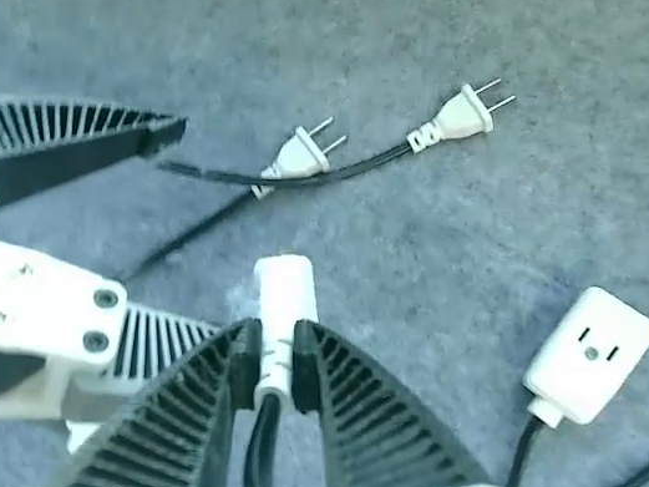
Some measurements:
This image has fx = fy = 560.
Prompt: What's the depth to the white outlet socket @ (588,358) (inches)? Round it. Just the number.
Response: 9

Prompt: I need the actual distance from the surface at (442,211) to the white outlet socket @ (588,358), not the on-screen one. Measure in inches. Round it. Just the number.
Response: 3

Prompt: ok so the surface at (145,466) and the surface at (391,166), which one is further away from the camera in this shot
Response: surface at (391,166)

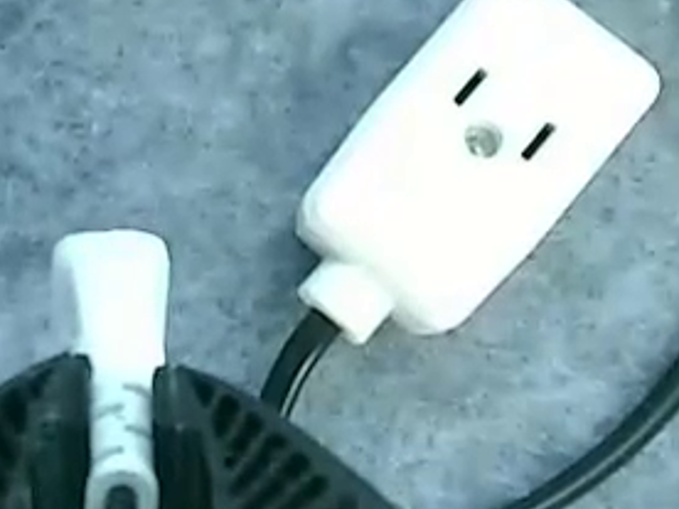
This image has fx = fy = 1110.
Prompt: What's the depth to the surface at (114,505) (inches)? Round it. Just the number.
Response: 5

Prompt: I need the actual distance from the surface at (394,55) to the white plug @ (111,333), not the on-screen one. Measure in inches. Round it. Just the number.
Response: 3

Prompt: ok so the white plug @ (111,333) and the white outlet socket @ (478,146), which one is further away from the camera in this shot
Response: white outlet socket

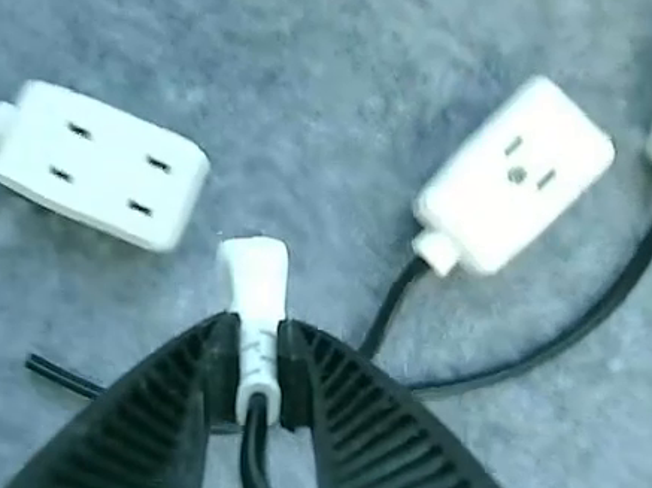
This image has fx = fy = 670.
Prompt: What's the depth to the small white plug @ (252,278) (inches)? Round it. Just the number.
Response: 5

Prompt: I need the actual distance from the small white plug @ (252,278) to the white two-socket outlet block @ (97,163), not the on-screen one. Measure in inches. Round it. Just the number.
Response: 2

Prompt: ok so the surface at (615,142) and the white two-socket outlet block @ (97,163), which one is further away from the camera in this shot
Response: surface at (615,142)

